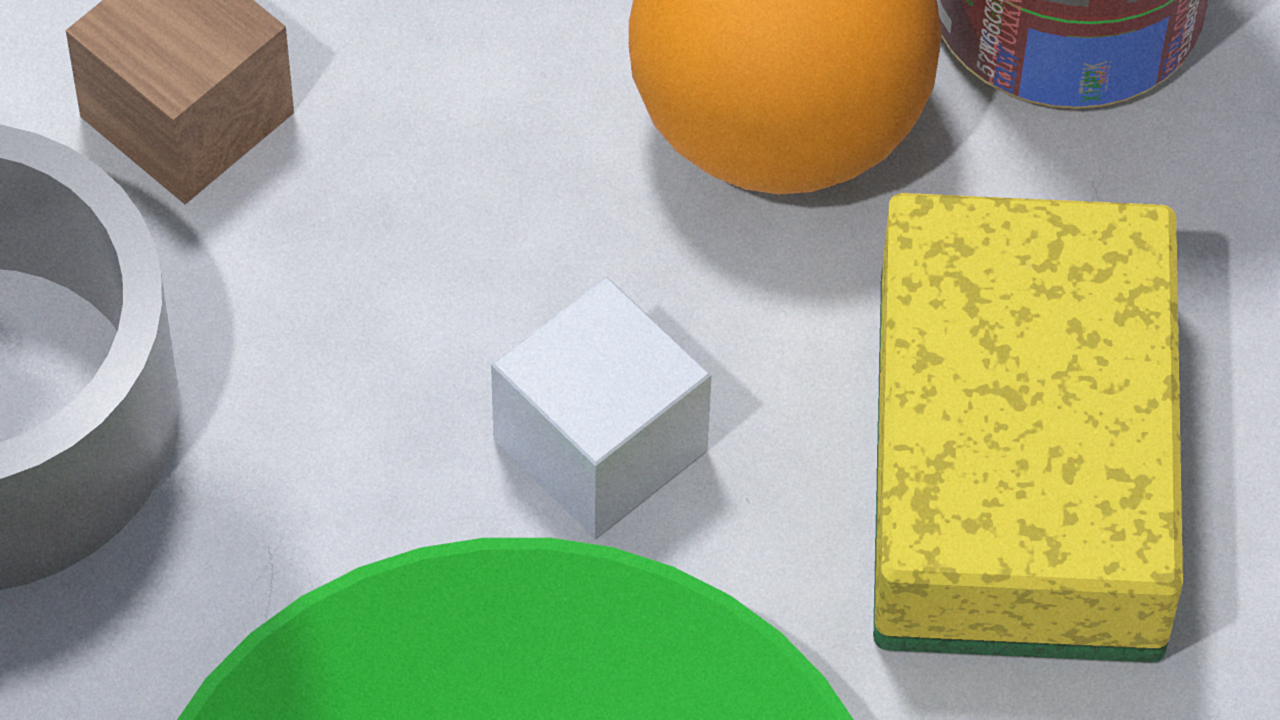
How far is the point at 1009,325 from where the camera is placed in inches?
38.79

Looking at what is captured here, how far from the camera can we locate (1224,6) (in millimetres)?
1072

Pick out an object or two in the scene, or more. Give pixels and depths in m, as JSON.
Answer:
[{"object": "block", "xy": [181, 83], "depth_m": 1.014}, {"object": "sponge", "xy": [1028, 429], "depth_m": 0.972}]

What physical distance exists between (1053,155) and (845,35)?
3.14 inches

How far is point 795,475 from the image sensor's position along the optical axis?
3.297 feet

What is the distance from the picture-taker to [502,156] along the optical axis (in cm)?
104.8

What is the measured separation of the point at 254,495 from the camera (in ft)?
3.283

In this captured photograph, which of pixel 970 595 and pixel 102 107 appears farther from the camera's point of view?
pixel 102 107

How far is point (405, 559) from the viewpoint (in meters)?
0.967

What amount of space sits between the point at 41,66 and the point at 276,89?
0.061 m

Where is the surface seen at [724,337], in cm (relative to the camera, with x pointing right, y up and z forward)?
(1.9, 0.5, 102.3)

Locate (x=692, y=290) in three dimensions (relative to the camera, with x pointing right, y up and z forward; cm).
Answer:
(1.2, 1.6, 102.9)

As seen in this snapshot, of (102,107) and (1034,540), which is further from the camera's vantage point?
(102,107)

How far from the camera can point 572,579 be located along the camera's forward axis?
3.176 feet

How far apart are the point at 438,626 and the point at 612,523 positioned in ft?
0.170

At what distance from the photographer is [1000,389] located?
3.205 ft

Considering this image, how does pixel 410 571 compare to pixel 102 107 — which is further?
pixel 102 107

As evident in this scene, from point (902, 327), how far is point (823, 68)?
60mm
